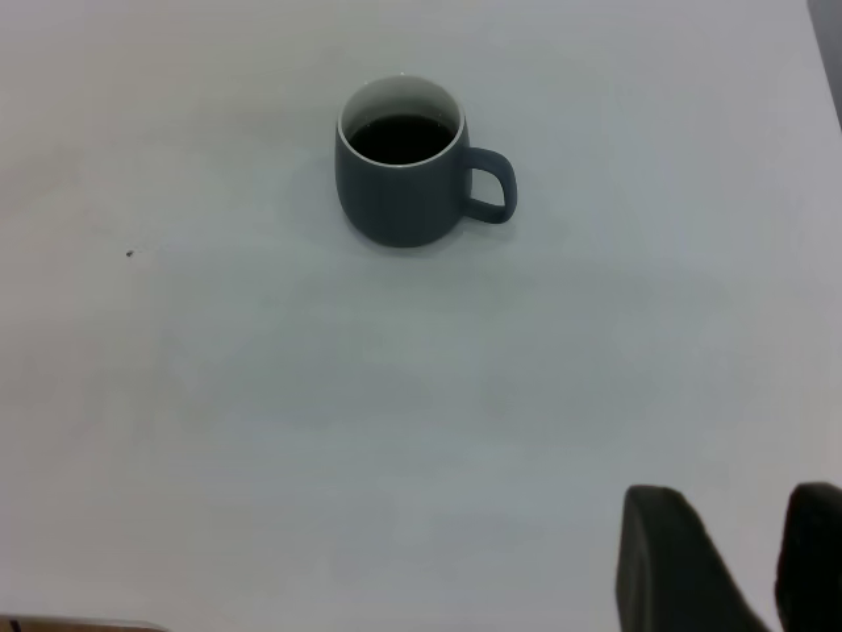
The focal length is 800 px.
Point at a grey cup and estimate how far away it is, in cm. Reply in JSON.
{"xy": [395, 204], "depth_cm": 52.3}
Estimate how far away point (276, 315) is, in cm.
54.4
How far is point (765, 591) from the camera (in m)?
0.46
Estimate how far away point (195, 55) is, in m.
0.66
